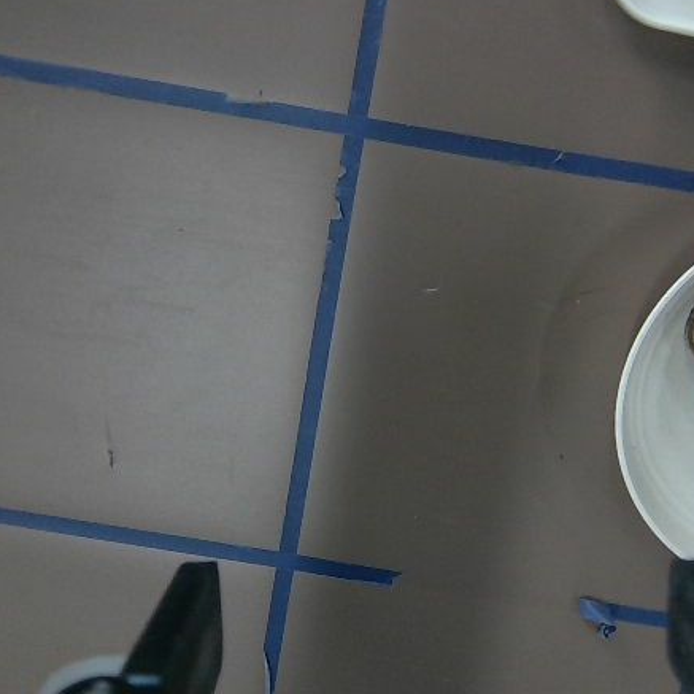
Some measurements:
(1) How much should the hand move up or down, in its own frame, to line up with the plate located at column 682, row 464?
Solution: 0.047 m down.
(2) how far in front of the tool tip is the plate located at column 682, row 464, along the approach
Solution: ~0.225 m.
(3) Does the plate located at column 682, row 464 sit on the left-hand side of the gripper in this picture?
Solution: No.
